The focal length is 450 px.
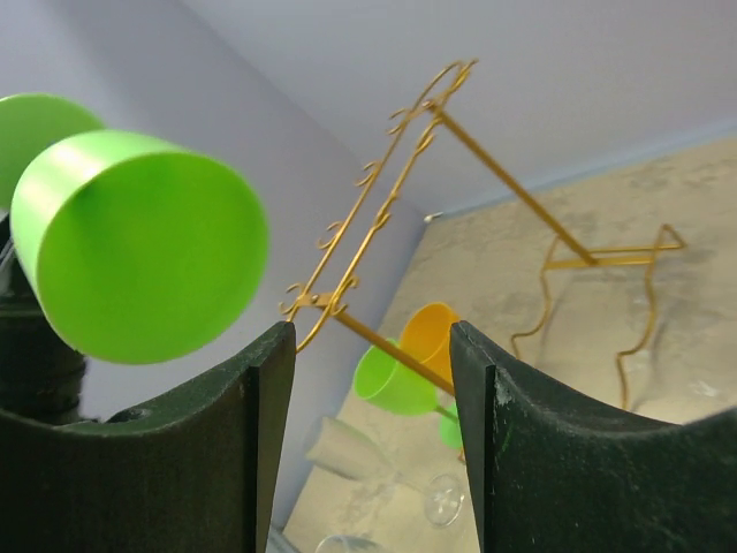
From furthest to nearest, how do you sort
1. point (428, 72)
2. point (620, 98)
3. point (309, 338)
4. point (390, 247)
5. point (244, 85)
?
point (390, 247) → point (244, 85) → point (428, 72) → point (620, 98) → point (309, 338)

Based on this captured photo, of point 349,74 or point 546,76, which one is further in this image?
point 349,74

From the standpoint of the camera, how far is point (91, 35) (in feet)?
2.485

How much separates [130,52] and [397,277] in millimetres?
676

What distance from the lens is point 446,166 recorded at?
2.995 ft

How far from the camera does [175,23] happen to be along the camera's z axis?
0.826 metres

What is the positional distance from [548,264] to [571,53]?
0.955 feet

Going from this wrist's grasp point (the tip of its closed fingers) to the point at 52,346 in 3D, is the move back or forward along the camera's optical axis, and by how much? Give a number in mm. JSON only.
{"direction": "forward", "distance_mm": 105}

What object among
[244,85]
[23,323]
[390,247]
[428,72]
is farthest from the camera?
[390,247]

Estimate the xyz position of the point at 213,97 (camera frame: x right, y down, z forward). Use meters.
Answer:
(-0.311, -0.354, 0.859)

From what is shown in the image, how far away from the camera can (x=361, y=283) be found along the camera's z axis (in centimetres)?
99.9

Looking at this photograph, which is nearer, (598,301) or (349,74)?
(598,301)

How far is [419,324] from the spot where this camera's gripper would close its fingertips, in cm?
42.2

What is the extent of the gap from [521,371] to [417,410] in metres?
0.481

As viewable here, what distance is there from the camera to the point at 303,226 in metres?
0.939

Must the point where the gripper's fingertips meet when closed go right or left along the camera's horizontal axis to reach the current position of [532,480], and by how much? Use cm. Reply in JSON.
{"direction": "right", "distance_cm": 2.6}

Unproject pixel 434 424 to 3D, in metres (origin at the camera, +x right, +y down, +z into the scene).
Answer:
(0.087, 0.211, 0.674)

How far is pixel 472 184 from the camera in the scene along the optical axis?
3.032 feet

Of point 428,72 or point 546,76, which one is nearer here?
point 546,76

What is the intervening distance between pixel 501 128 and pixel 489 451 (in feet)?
2.496

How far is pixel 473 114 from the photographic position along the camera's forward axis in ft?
2.530

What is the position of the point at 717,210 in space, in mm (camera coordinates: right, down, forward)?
(397, -84, 519)

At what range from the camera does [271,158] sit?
35.93 inches

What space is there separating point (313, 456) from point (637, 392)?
351 millimetres

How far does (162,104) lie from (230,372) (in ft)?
2.845

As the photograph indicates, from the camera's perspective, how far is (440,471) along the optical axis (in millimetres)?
615

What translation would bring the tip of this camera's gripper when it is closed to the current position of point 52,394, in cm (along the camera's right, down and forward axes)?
(-18.8, 4.9, 11.1)
